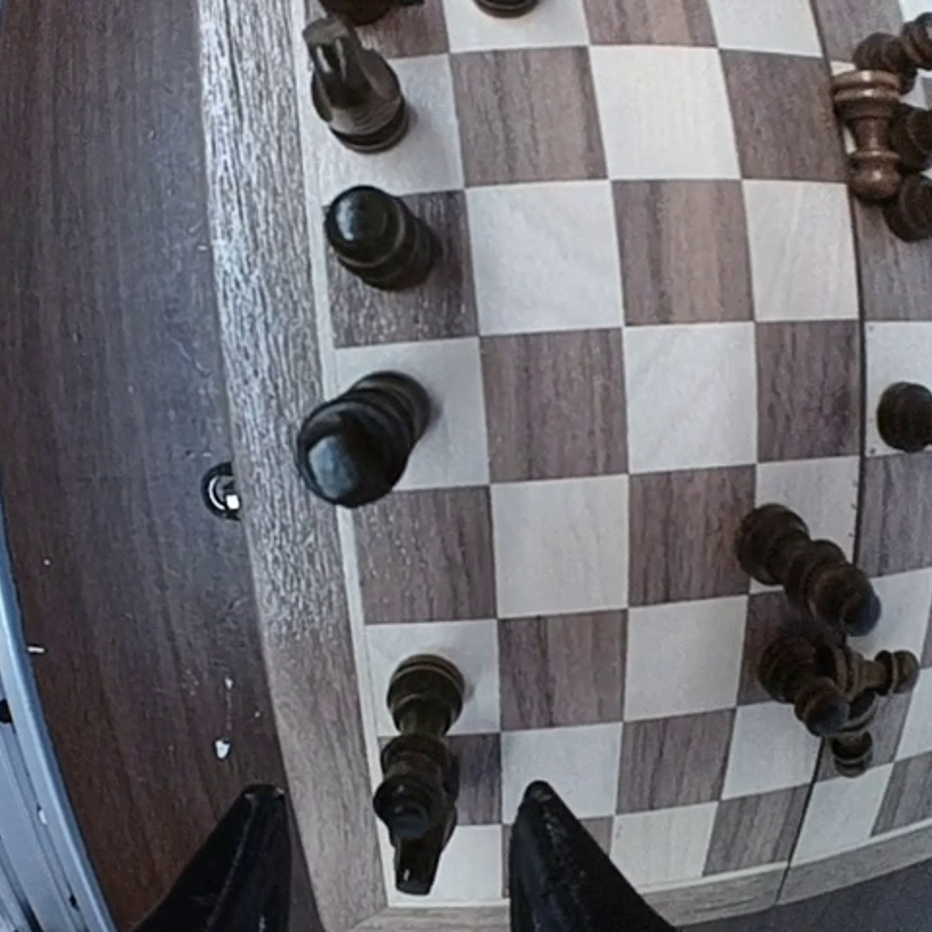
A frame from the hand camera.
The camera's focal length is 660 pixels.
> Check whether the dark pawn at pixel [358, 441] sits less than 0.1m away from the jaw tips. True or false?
true
